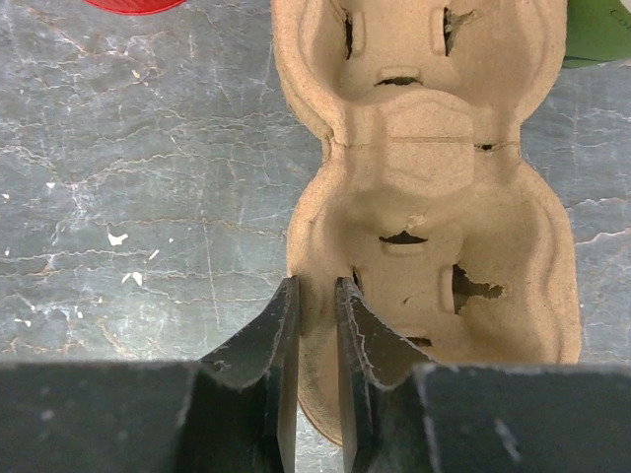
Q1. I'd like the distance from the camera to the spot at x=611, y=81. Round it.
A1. 23cm

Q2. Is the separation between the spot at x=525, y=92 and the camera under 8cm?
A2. No

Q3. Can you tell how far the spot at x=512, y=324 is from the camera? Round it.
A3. 15cm

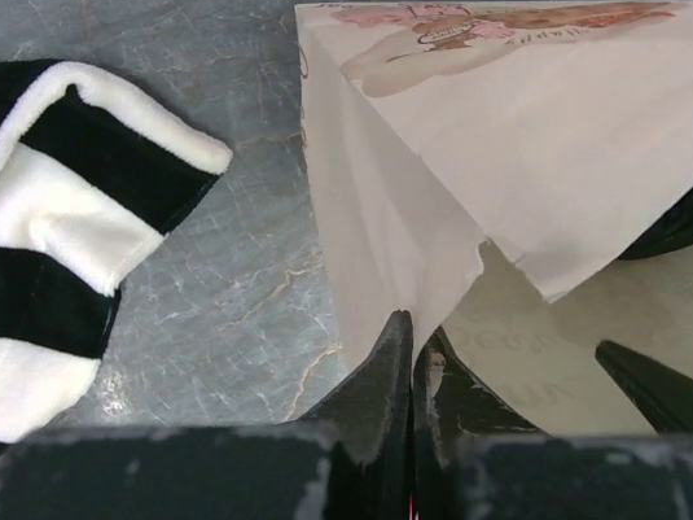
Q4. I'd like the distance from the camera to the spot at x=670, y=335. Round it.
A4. 22cm

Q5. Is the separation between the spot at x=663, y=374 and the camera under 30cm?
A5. Yes

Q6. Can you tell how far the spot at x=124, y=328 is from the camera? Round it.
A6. 37cm

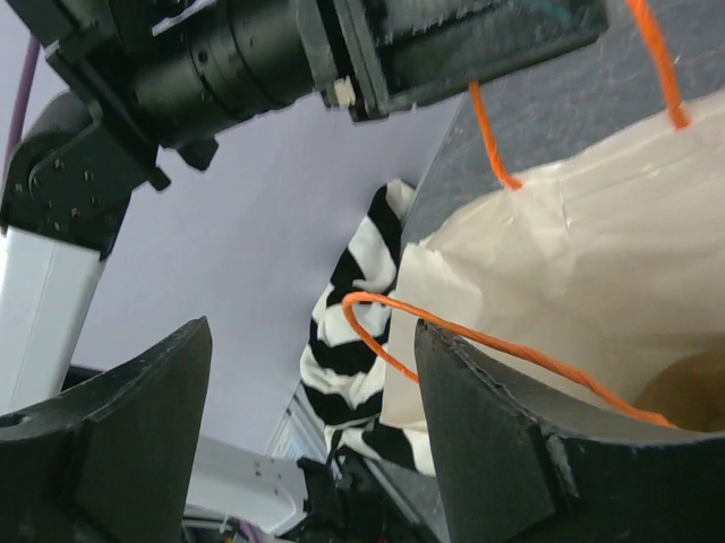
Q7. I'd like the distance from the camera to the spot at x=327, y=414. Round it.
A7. 69cm

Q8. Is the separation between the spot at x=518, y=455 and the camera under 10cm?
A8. Yes

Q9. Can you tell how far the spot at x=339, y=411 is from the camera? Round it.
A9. 68cm

